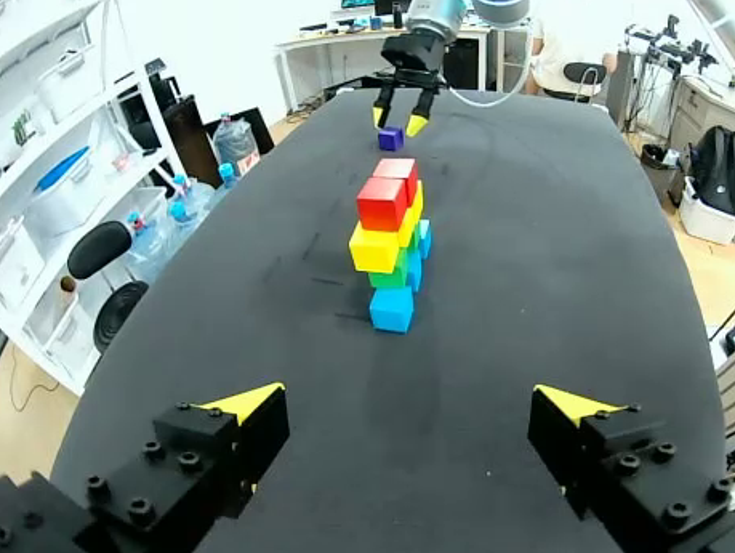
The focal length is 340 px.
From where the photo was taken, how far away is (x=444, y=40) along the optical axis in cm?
45.0

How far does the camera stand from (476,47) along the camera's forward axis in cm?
193.6

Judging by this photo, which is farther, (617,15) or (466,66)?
(466,66)

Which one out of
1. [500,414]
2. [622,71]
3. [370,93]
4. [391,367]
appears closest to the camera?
[500,414]

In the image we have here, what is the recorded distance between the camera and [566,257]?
32.2 centimetres

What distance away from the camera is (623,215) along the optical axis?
0.349 meters

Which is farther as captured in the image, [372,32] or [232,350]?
[372,32]

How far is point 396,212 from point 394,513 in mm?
221

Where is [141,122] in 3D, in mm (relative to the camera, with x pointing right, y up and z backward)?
(-1263, 809, -1396)

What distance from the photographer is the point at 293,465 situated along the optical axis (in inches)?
9.13

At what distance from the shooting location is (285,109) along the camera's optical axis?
9.361 ft

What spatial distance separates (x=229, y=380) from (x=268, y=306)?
0.293 ft

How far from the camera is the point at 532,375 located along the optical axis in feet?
0.807

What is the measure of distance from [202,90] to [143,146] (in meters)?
0.833

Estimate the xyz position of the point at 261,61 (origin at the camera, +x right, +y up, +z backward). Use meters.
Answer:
(-0.963, 1.811, -2.370)

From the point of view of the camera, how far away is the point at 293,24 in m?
2.473

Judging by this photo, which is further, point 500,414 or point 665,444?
point 500,414

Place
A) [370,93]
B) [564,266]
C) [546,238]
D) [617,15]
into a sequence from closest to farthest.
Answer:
[564,266], [546,238], [370,93], [617,15]

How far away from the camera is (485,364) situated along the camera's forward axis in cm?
26.2

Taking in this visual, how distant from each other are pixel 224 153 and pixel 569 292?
213.9 cm

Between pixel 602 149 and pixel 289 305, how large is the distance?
575 millimetres

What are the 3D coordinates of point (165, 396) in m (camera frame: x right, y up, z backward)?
(-0.210, -0.122, -0.286)

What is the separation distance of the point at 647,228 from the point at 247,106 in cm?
285.5
